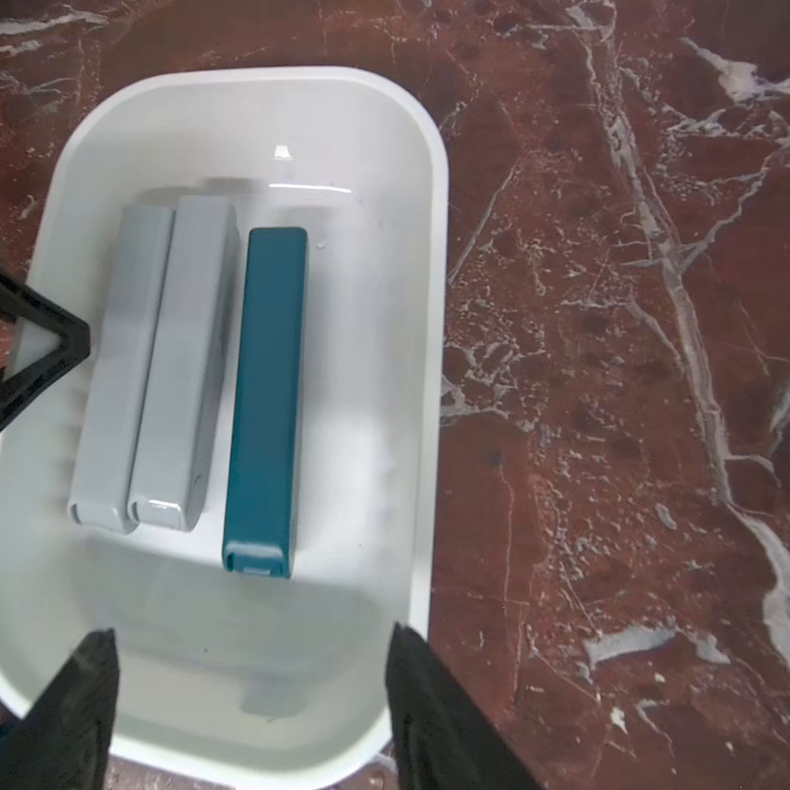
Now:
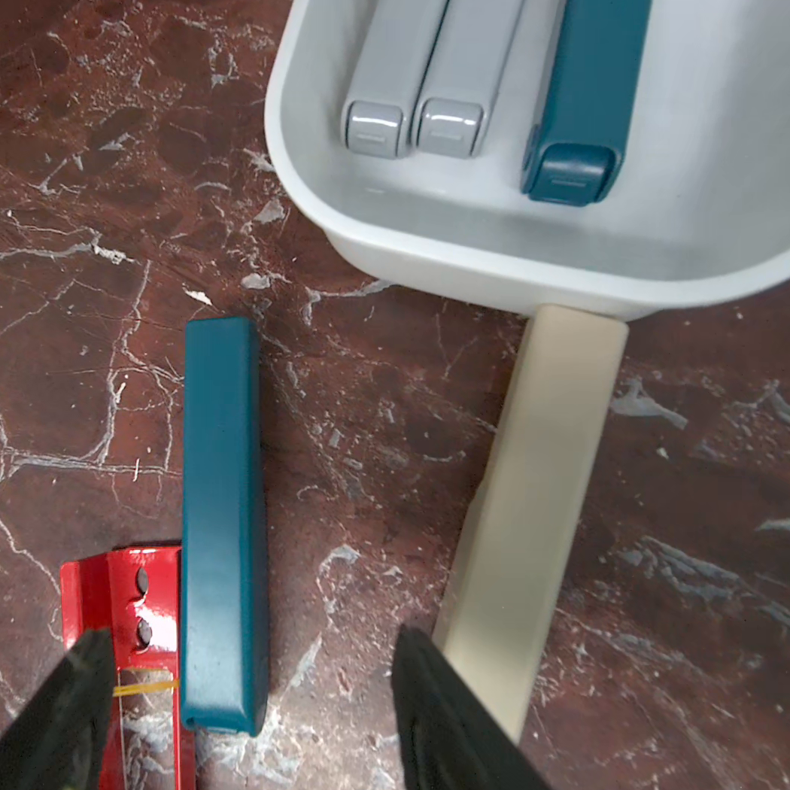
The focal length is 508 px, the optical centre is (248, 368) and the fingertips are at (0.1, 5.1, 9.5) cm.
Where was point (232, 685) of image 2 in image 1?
out of view
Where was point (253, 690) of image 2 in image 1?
out of view
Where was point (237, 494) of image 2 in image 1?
out of view
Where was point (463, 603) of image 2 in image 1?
out of view
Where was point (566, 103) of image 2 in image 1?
[239, 508]
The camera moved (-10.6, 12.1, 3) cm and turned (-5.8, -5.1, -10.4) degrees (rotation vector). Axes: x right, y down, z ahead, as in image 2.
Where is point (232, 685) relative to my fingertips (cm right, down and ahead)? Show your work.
In image 1: out of view, so can't triangulate
Depth by eye ≈ 17.5 cm
Right of the camera ≈ -0.5 cm
Down from the camera ≈ 10.2 cm
Offset = (right, down, depth) − fingertips = (-0.5, 10.2, 17.5) − (0.1, 5.1, 9.5) = (-0.6, 5.1, 8.0) cm
Between the fingers? no
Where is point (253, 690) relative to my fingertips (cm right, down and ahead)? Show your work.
In image 1: out of view, so can't triangulate
Depth by eye ≈ 17.7 cm
Right of the camera ≈ 0.2 cm
Down from the camera ≈ 10.5 cm
Offset = (right, down, depth) − fingertips = (0.2, 10.5, 17.7) − (0.1, 5.1, 9.5) = (0.1, 5.4, 8.2) cm
Between the fingers? no
